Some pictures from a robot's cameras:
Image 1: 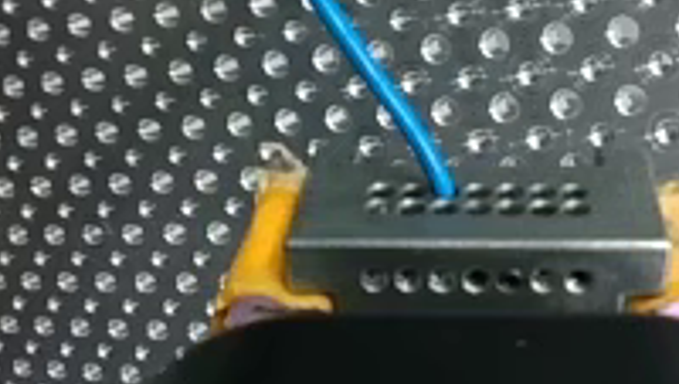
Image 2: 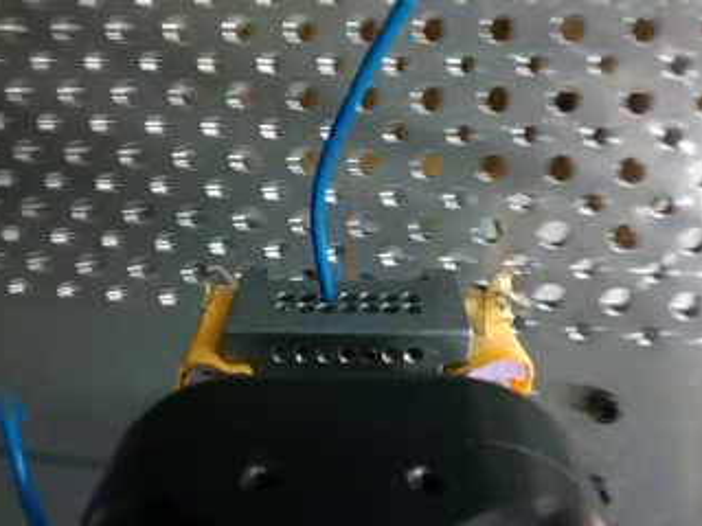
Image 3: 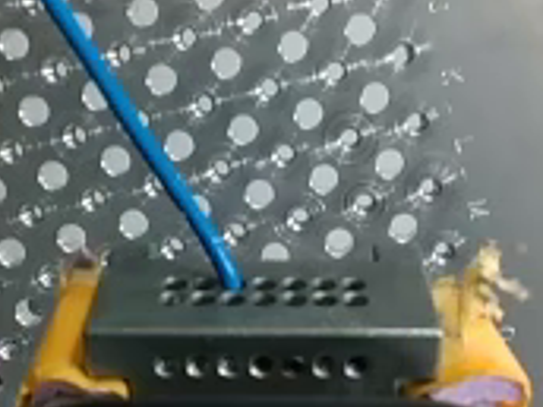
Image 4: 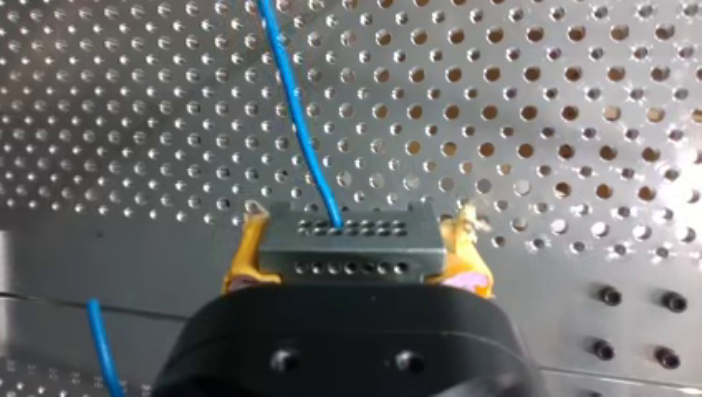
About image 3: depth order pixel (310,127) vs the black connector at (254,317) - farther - Pixel (310,127)
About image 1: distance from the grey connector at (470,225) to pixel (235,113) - 0.25 meters
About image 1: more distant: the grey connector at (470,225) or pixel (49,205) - Pixel (49,205)
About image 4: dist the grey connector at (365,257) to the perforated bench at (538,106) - 0.19 meters
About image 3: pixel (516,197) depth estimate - 0.28 meters
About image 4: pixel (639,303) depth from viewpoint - 0.26 meters
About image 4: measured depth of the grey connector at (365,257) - 0.12 meters
